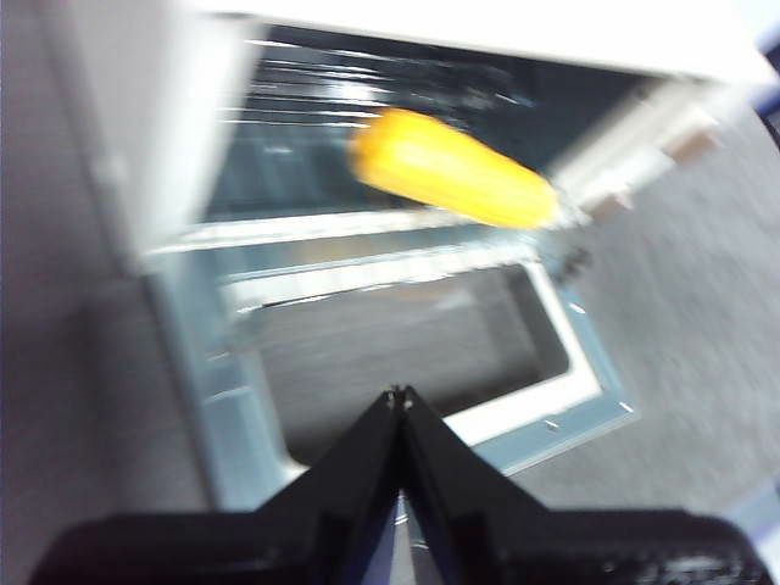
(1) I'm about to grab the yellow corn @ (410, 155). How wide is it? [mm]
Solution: Approximately 41mm.
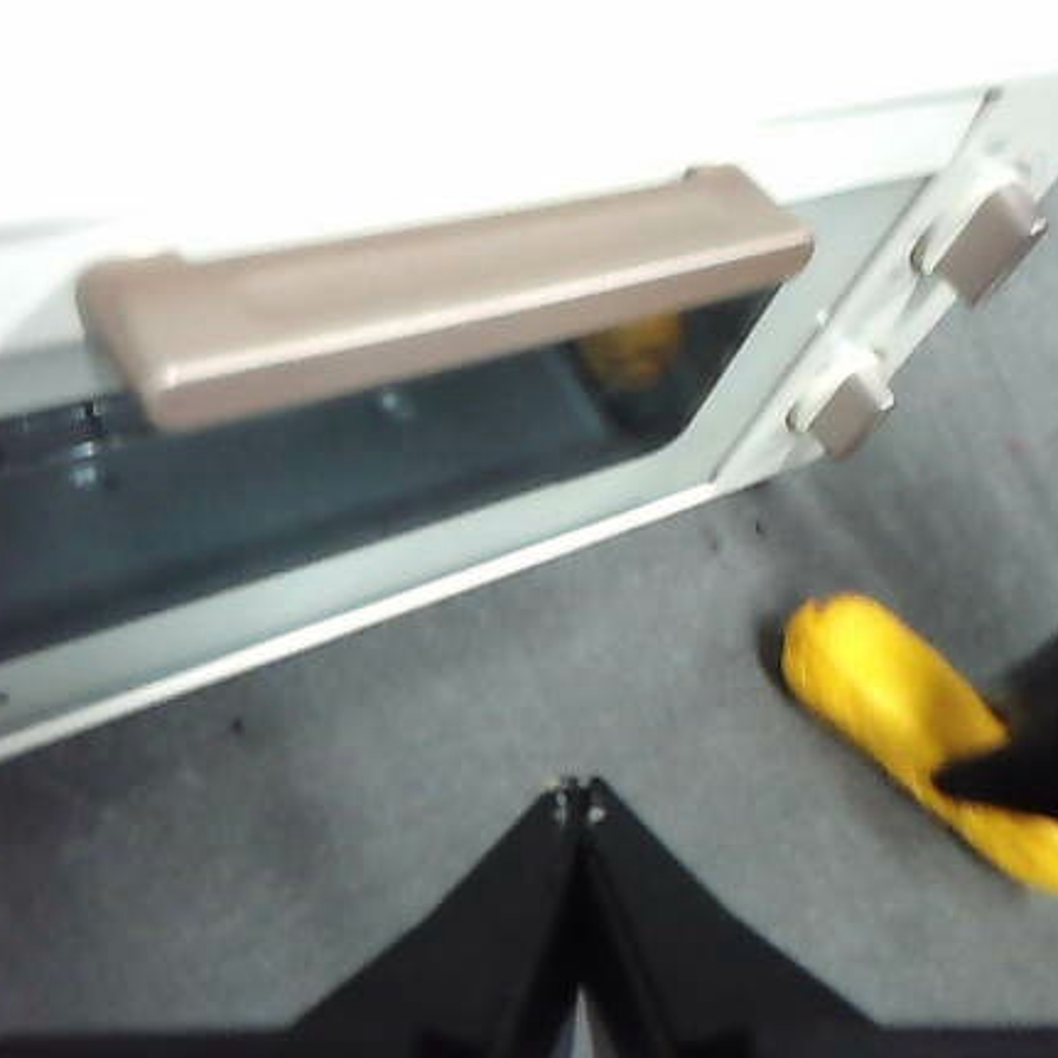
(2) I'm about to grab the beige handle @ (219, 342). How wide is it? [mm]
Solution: Approximately 25mm.
